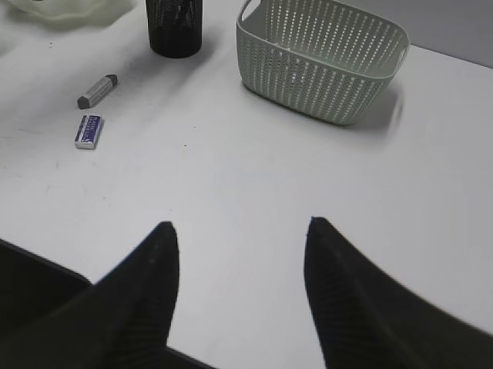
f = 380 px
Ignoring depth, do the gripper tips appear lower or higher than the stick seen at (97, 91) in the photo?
In the photo, the gripper tips appear lower than the stick seen at (97, 91).
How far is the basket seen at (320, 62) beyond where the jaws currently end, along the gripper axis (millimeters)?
Close to 337 millimeters.
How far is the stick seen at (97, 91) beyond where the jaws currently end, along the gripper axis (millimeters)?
Close to 376 millimeters.
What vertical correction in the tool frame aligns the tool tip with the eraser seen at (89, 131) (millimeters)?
Shift 65 millimeters down.
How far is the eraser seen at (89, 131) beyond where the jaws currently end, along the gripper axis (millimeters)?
Close to 319 millimeters.
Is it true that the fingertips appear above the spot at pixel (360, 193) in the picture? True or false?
False.
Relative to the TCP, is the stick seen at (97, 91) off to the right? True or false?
False
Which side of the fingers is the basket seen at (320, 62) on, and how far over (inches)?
About 3.6 inches right, I think.
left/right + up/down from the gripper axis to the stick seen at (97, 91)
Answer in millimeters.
It's 175 millimeters left and 33 millimeters down.
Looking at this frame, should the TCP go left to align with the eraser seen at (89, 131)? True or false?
True
